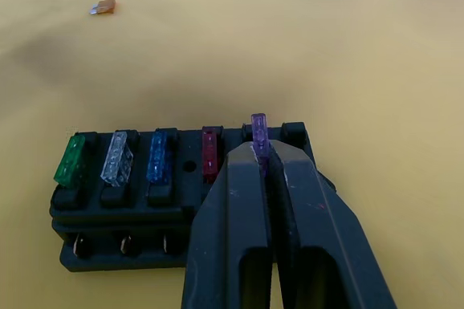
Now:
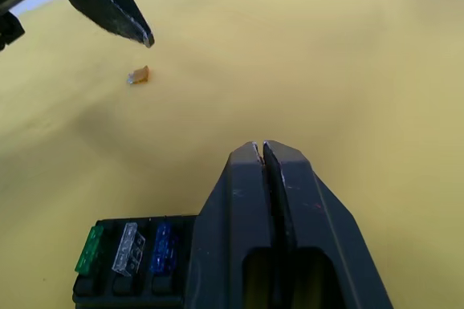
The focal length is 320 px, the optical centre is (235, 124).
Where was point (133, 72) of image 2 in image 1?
[98, 3]
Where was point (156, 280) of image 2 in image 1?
moved
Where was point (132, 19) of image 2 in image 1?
moved
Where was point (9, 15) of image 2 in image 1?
out of view
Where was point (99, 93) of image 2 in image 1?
[55, 21]
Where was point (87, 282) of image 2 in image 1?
moved
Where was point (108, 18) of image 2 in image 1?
moved
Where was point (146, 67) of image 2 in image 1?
out of view
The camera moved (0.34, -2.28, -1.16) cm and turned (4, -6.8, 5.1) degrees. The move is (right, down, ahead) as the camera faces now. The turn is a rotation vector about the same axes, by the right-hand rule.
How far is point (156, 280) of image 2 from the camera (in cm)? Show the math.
In image 1: it moved, so can't triangulate
Depth by eye ≈ 10.9 cm
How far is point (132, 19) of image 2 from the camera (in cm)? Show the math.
In image 1: it moved, so can't triangulate
Depth by eye ≈ 11.6 cm
